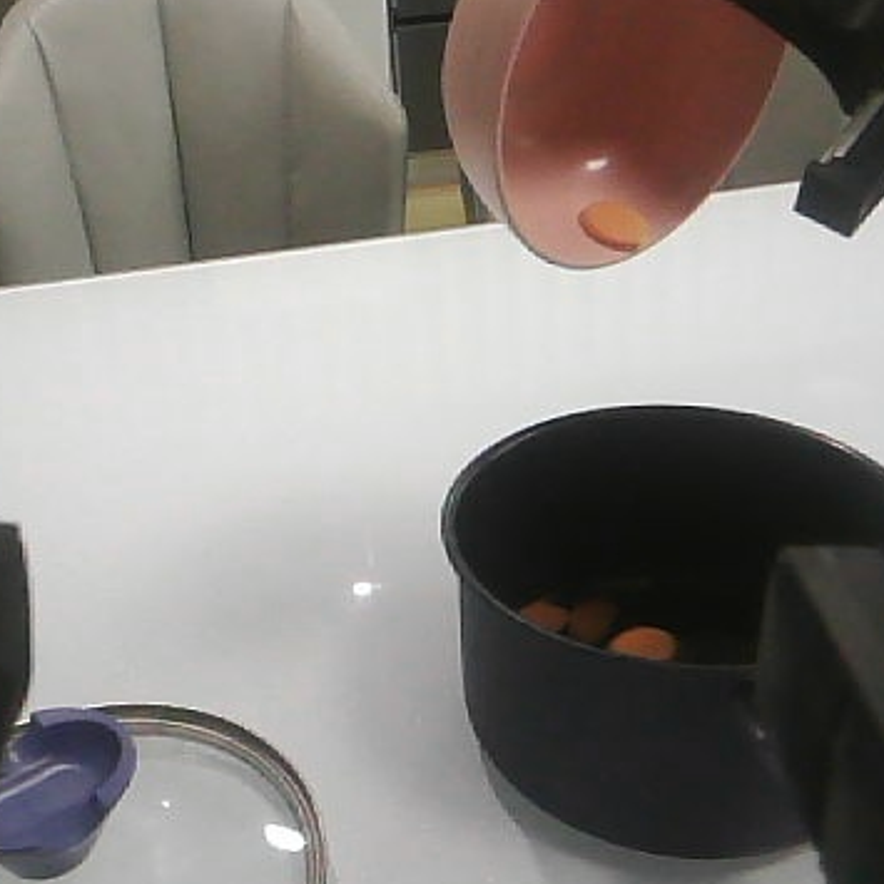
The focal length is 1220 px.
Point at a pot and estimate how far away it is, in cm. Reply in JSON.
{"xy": [601, 733], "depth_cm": 38.8}
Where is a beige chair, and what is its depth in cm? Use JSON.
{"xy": [165, 113], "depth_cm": 142.0}
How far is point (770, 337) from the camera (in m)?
0.78
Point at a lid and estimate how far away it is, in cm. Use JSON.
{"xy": [180, 882], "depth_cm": 41.4}
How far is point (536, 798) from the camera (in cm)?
42.5
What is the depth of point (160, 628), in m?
0.54
